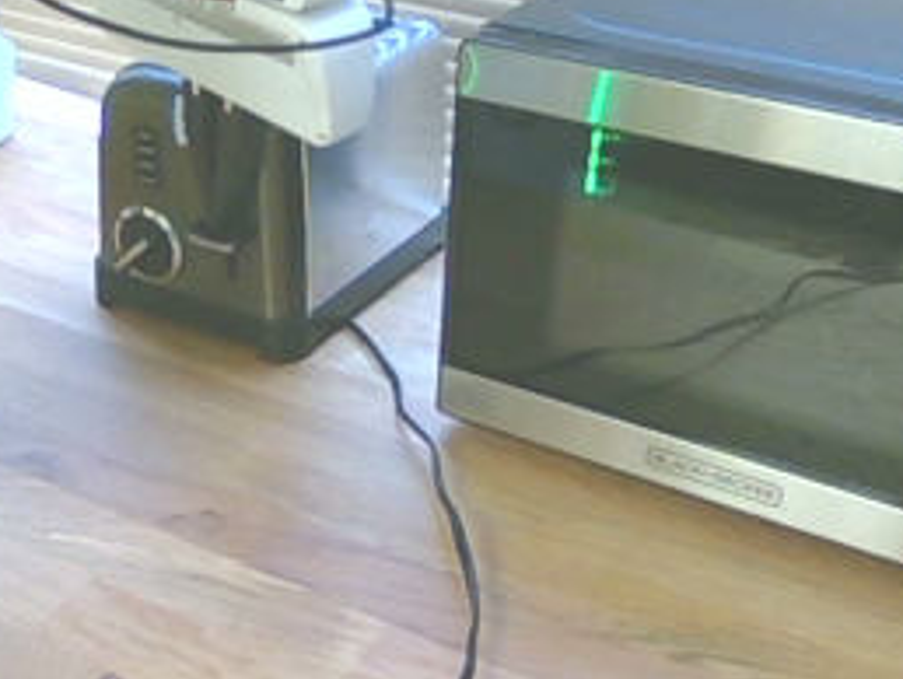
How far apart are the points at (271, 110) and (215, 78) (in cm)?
4.5
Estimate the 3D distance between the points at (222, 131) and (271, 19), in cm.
11.0
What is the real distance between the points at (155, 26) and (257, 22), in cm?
8.6
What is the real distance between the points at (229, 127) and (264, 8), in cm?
10.5
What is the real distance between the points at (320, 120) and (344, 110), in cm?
1.5
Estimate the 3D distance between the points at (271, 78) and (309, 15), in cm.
5.5
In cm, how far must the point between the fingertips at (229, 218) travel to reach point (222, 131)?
7.0
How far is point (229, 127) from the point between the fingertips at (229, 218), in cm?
7.5
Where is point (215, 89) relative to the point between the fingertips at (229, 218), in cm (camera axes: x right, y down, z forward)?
-0.5, -7.0, -6.2
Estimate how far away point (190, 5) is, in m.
0.789
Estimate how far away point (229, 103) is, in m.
0.809
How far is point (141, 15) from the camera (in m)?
0.820
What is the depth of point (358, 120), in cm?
75.6
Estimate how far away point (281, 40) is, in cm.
74.8
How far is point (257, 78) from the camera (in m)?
0.771
